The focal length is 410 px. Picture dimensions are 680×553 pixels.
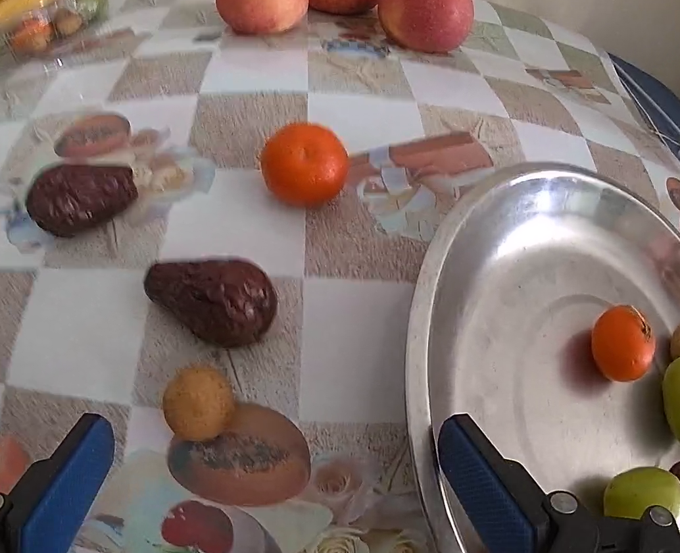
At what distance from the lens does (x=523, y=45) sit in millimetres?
327

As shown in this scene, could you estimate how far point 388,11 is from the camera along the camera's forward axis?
261 millimetres

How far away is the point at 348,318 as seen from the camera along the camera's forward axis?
0.166 meters

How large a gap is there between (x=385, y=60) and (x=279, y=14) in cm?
8.4

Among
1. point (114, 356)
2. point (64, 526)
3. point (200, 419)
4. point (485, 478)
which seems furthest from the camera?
point (114, 356)

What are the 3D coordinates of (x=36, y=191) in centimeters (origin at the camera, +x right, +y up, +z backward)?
(-13.8, 4.3, -14.6)

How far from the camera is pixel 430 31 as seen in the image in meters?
0.258

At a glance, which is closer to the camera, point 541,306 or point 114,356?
point 114,356

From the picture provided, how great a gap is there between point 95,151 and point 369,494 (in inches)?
8.90

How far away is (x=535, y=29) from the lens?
0.343 m

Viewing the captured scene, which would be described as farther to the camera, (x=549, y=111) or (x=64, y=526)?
(x=549, y=111)

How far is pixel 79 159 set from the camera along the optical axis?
0.193 m

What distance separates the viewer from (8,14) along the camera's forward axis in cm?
21.2

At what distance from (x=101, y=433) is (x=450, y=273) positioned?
0.428ft

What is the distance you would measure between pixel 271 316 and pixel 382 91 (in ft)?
0.551

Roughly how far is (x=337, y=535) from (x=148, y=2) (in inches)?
18.29

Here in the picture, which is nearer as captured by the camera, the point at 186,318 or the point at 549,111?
the point at 186,318

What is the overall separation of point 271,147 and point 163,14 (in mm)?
266

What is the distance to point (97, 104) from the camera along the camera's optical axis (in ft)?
0.709

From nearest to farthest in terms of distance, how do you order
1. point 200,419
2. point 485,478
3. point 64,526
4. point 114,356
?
point 64,526 → point 485,478 → point 200,419 → point 114,356

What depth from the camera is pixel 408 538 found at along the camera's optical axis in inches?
4.94

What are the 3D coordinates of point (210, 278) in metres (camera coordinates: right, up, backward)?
(-0.045, -0.001, -0.136)

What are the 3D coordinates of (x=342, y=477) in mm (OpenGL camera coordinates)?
(3, -73, -135)
